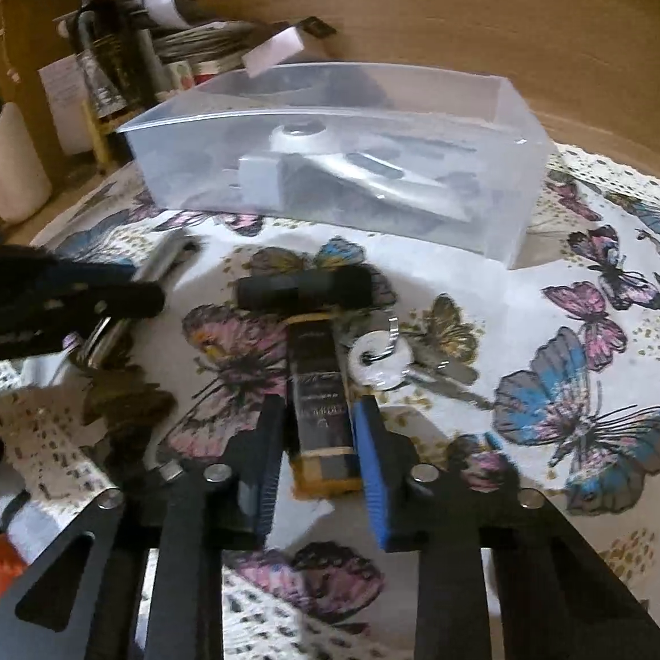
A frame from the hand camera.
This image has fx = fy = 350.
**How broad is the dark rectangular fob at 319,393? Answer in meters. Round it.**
0.02 meters

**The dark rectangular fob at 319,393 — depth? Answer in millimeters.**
121 millimeters

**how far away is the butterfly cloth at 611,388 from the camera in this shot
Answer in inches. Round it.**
5 inches

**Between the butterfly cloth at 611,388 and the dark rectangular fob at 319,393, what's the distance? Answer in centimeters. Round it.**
13 centimeters

